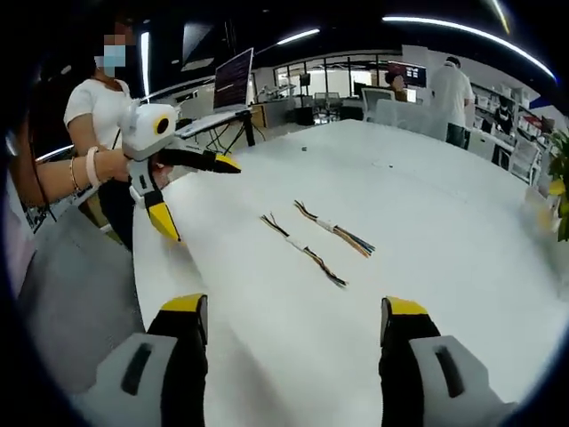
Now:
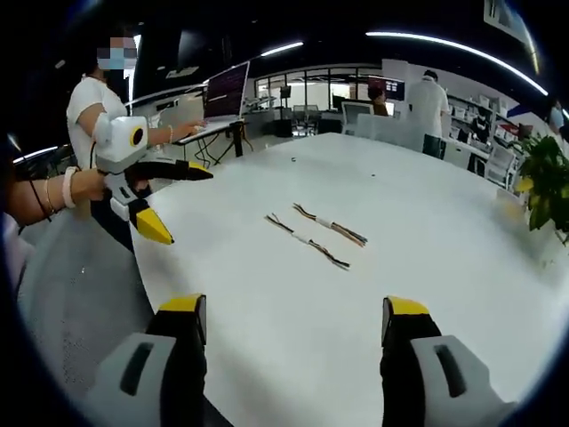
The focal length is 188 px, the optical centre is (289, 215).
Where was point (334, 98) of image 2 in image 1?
[355, 85]
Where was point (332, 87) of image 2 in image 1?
[353, 74]
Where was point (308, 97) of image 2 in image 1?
[328, 84]
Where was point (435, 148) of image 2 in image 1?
[458, 137]
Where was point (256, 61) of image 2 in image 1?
[272, 50]
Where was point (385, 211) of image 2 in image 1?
[401, 211]
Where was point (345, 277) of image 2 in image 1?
[339, 297]
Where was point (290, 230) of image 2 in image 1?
[285, 234]
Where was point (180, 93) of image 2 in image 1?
[199, 85]
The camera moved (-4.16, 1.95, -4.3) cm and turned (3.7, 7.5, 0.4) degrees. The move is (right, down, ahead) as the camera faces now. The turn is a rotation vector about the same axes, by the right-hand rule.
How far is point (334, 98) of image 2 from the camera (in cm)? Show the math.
In image 1: (355, 85)
Lens distortion: too large to triangulate
Depth by eye ≈ 449.7 cm
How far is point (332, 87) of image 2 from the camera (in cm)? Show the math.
In image 1: (353, 74)
Lens distortion: too large to triangulate
Depth by eye ≈ 459.7 cm
